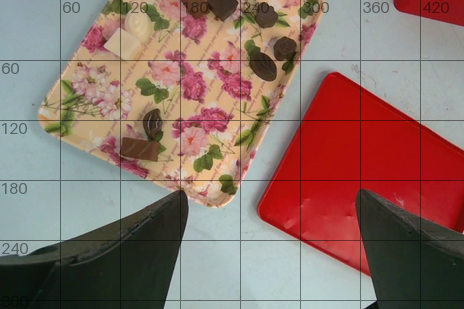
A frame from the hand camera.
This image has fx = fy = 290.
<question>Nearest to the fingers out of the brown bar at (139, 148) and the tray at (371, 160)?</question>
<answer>The brown bar.</answer>
